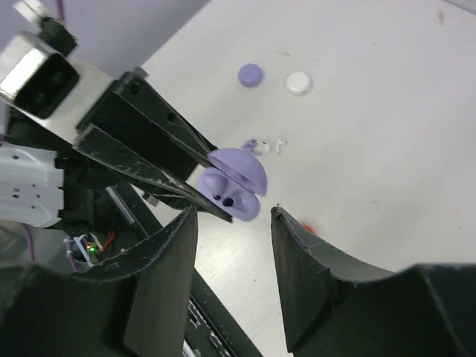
The true width of the lilac disc is 2 inches.
Width-wise, the lilac round charging case comes in at 2 inches.
Of the two, the lilac round charging case and the lilac disc, the farther is the lilac disc.
